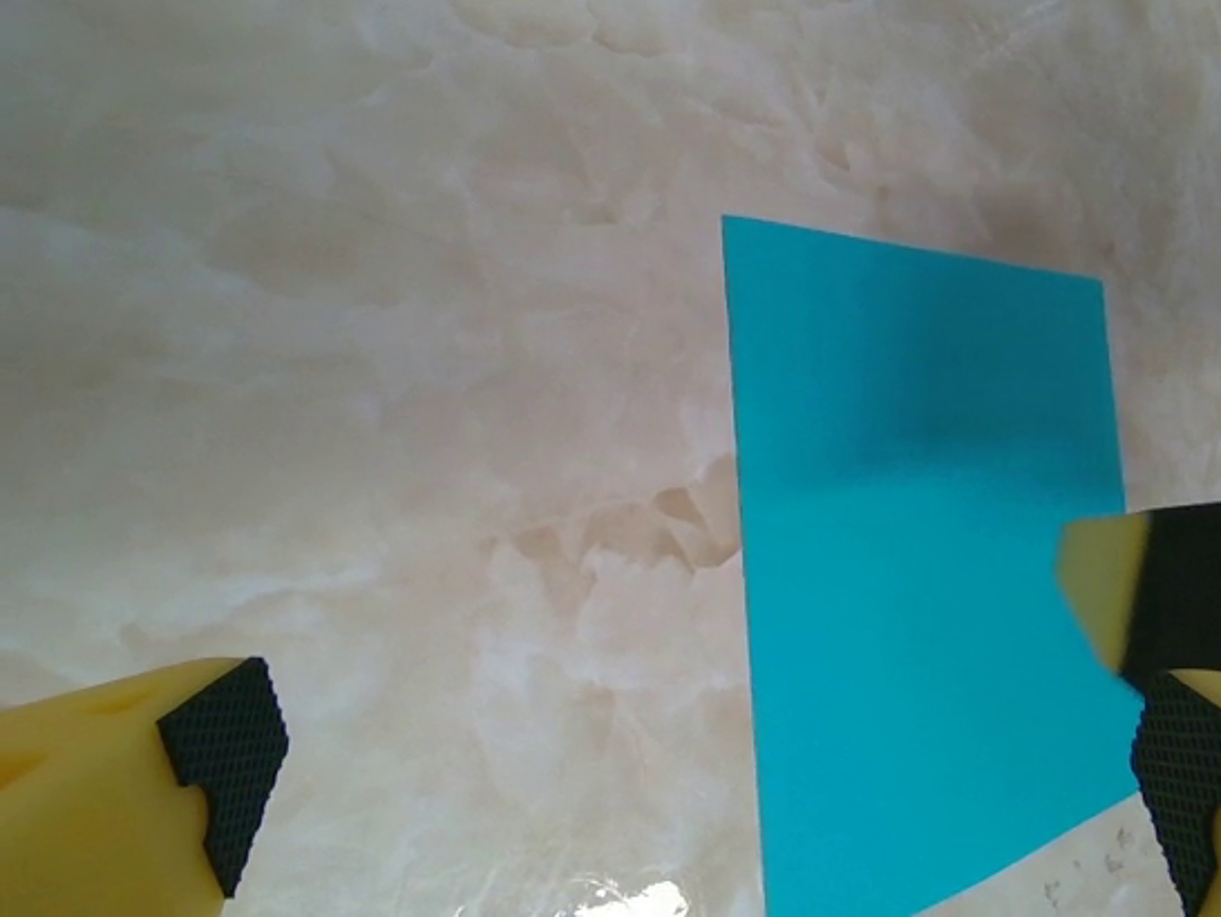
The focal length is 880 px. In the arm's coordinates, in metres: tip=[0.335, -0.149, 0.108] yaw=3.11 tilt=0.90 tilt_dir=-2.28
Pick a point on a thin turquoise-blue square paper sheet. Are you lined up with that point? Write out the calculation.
Thin turquoise-blue square paper sheet: pixel (926, 426)
Going straight down, the gripper lands at: (395, 644)
Error right in the image: about 0.156 m
Error up in the image: about 0.059 m
Image right, in the arm's axes = (cos(yaw), sin(yaw)) = (cos(3.11), sin(3.11)) = (-1.000, 0.032)
Image up, in the arm's axes = (-sin(yaw), cos(yaw)) = (-0.032, -1.000)
Move = error right * image right + error up * image up = 0.156 * (-1.000, 0.032) + 0.059 * (-0.032, -1.000) = (-0.158, -0.054) m
Goal = tip + move = (0.335, -0.149) + (-0.158, -0.054) = (0.177, -0.203) m
Distance to move = sqrt((-0.158)^2 + (-0.054)^2) = 0.167 m
Lined up (within 0.02 m)? 0.167 >= 0.02, so no
